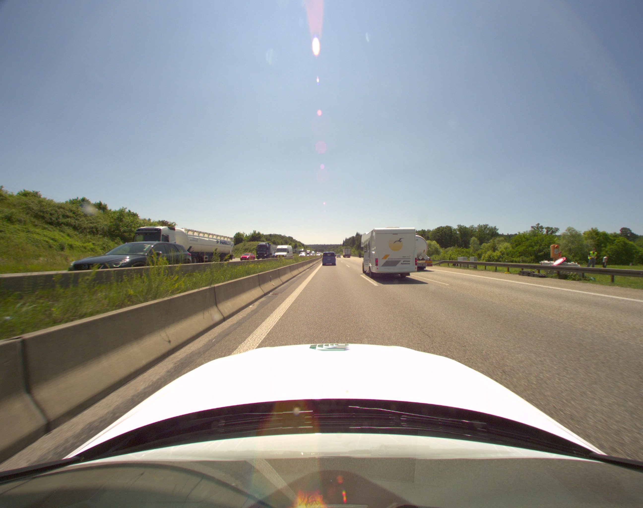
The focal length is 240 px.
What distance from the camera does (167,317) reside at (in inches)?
157

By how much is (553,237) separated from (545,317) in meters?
68.5

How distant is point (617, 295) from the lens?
8.18 m

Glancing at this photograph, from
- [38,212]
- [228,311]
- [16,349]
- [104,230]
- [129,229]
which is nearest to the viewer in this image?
[16,349]

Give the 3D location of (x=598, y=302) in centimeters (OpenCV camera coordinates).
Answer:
(804, 145, 710)

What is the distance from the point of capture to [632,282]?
11.9m

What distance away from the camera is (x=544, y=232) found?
194ft

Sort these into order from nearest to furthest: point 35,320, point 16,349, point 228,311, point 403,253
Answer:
1. point 16,349
2. point 35,320
3. point 228,311
4. point 403,253

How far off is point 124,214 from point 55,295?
130 feet

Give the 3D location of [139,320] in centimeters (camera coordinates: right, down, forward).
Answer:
(-266, 95, 344)

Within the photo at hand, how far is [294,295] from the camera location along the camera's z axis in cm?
893

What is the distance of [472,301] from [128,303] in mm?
8494

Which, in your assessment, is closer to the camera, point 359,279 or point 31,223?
point 359,279

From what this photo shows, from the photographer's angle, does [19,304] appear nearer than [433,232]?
Yes

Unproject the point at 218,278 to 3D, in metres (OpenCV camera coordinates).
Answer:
(-3.03, 0.72, 6.80)

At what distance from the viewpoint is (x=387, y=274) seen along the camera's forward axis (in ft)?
43.6

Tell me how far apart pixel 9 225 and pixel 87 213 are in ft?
34.2

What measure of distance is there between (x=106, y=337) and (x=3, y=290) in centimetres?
184

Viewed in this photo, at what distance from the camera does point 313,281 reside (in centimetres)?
1342

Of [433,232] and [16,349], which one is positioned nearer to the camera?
[16,349]

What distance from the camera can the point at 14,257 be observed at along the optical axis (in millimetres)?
19134

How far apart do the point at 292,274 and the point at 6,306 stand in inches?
520

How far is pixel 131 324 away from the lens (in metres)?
3.28
